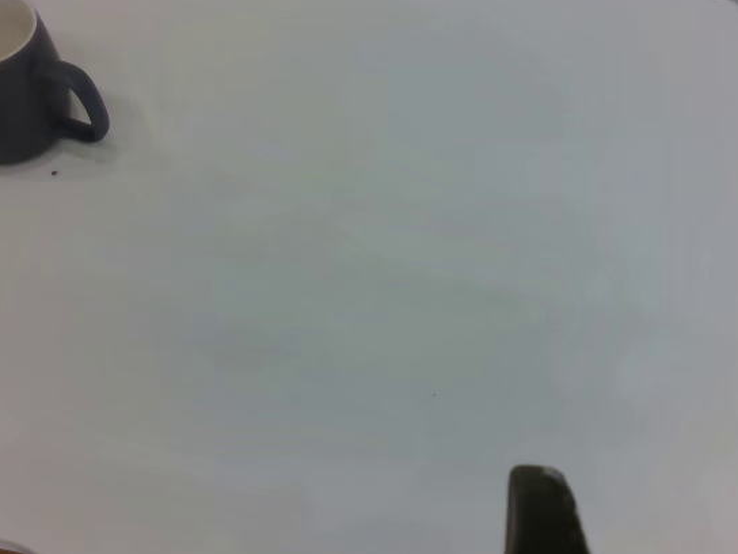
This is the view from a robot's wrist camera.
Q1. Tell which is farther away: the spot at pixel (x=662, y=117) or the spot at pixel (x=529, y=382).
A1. The spot at pixel (x=662, y=117) is further away.

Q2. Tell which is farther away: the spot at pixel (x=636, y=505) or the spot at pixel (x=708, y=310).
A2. The spot at pixel (x=708, y=310) is further away.

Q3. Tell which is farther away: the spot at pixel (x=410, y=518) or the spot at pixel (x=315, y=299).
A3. The spot at pixel (x=315, y=299) is further away.

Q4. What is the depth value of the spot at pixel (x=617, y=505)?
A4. It's about 48.4 cm away.

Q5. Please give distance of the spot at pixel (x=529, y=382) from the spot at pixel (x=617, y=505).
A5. The distance is about 8.9 cm.

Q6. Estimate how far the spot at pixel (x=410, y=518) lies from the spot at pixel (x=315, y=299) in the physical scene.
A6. Straight line: 15.4 cm.

